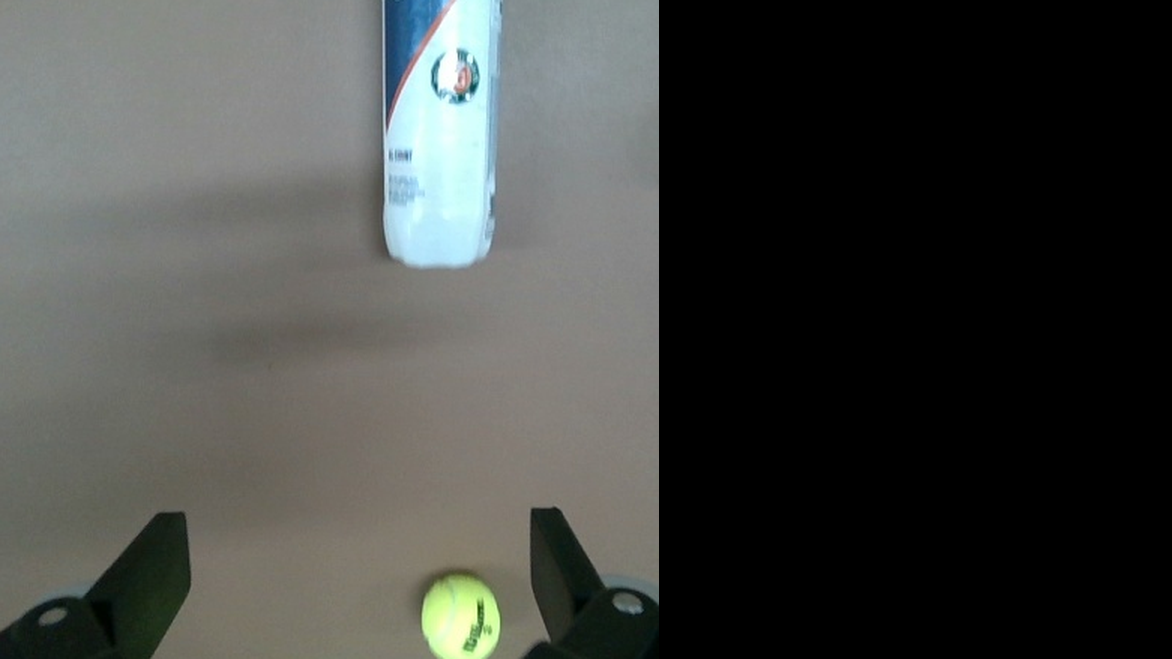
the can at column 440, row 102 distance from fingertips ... 0.25 m
